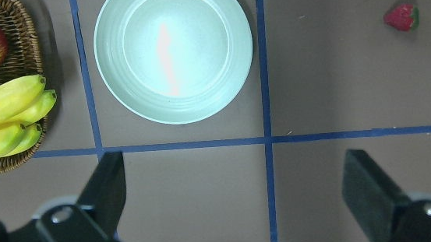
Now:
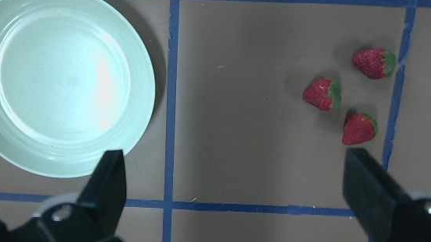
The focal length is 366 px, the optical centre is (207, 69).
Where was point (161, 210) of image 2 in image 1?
[263, 145]
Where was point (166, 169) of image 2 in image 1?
[263, 110]
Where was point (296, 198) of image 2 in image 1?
[378, 122]
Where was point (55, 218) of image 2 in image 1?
on the gripper
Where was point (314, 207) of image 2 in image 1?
[395, 127]
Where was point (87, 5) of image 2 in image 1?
out of view
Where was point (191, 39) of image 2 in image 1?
out of view
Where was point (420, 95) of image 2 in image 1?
out of view
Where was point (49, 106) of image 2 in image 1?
[164, 69]
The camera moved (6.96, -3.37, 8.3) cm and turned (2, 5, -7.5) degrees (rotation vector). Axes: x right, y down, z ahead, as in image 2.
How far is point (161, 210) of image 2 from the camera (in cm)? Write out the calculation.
Match in image 1: (263, 145)
Lens distortion: small
Without the rotation = (263, 145) rotated by (-2, -5, 7.5) degrees = (220, 162)
Shift in x = 220 - 161 = 59 px
Pixels from centre = 220 - 207 = 13 px
Depth = (focal length × move right - pixels from centre × move ahead) / shift = (366 × 6.96 - 13 × 8.3) / 59 = (2547.36 - 107.9) / 59 = 2439.46 / 59 = 41.3 cm
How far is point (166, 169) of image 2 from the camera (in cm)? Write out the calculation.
Match in image 1: (263, 110)
Lens distortion: small
Without the rotation = (263, 110) rotated by (-2, -5, 7.5) degrees = (224, 127)
Shift in x = 224 - 166 = 58 px
Pixels from centre = 224 - 207 = 17 px
Depth = (focal length × move right - pixels from centre × move ahead) / shift = (366 × 6.96 - 17 × 8.3) / 58 = (2547.36 - 141.1) / 58 = 2406.26 / 58 = 41.5 cm
